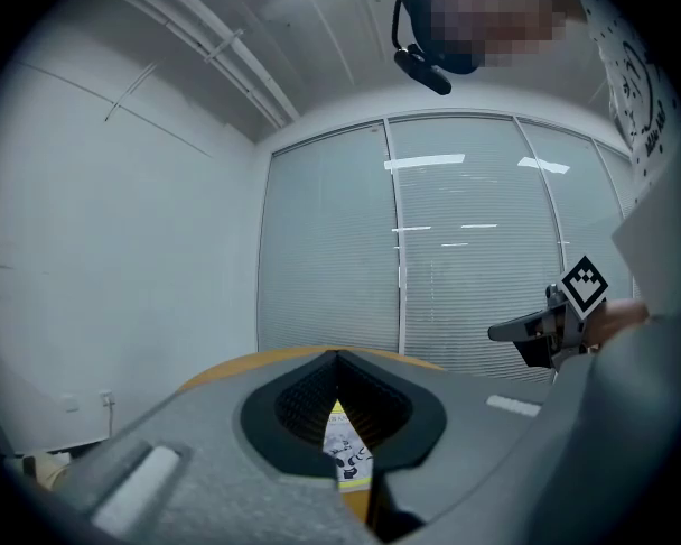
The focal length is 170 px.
Question: How far back from the lens is the spot at pixel 212,172? A rough figure will do.
Answer: 111cm or so.

Question: The spot at pixel 447,251 vs the spot at pixel 383,118, which is nearer the lens?
Answer: Pretty sure it's the spot at pixel 447,251.

Question: The spot at pixel 252,249 is it farther from camera than the spot at pixel 357,193? Answer yes or no.
Answer: yes

Question: What's the z-distance of the spot at pixel 274,212 from the camera? A rough figure will do.
Answer: That's 133cm.

Question: Depth of the spot at pixel 346,325 from the viewer? A rough figure will do.
Answer: Close to 103cm.

